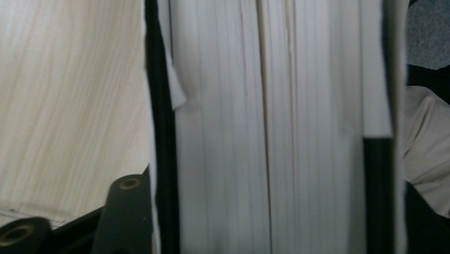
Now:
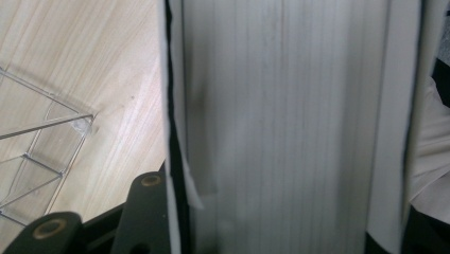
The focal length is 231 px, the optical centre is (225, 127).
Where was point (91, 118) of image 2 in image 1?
hidden
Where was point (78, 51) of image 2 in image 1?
[81, 172]
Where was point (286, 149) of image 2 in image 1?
out of view
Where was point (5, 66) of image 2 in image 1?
[17, 206]
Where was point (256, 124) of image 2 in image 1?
out of view
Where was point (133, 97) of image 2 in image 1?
hidden
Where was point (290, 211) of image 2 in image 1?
out of view
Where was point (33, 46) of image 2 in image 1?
[41, 179]
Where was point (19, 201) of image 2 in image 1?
out of view
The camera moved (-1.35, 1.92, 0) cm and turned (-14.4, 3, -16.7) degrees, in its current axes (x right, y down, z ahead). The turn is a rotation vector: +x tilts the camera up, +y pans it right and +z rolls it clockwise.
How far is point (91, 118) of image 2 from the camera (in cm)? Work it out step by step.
In image 1: hidden, so can't triangulate
Estimated depth: about 25.2 cm
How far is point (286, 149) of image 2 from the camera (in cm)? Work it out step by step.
In image 1: out of view, so can't triangulate
Estimated depth: about 5.8 cm
